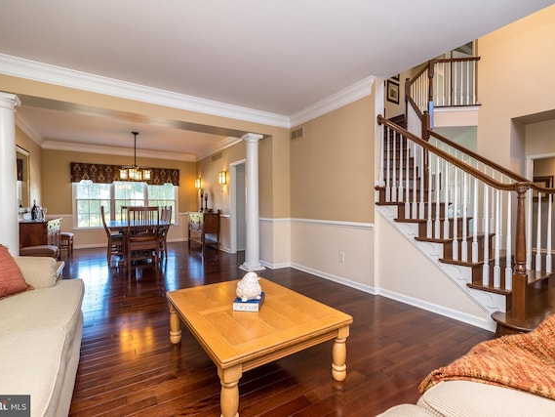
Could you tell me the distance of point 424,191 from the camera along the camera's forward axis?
3.43 m

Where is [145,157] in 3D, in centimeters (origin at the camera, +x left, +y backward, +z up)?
(369, -761, 142)

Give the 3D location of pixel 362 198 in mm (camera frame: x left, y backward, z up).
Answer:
(-1106, -3573, 126)

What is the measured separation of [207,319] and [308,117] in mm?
3589

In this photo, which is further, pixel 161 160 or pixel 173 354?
pixel 161 160

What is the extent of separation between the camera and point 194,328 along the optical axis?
1.55 metres

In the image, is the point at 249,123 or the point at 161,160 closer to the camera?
the point at 249,123

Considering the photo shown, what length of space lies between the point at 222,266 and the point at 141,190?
13.8ft

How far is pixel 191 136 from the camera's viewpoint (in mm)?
6022

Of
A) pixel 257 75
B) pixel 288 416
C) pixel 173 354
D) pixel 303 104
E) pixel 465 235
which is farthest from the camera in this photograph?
pixel 303 104

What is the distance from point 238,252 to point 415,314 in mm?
4207

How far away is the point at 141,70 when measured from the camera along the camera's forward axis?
3074 millimetres

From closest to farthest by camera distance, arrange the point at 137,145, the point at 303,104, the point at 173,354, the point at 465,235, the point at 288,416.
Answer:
1. the point at 288,416
2. the point at 173,354
3. the point at 465,235
4. the point at 303,104
5. the point at 137,145

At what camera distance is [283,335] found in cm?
148

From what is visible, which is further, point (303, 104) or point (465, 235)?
point (303, 104)

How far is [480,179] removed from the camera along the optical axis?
2.46 m

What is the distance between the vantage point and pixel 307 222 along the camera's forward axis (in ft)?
14.7

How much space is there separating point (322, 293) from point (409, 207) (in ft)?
4.77

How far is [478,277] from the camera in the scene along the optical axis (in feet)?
8.61

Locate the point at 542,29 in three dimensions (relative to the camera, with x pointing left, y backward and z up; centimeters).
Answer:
(-399, -415, 269)

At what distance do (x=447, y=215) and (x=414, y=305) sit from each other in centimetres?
104

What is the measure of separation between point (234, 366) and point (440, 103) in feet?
18.0

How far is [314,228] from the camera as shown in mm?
4365
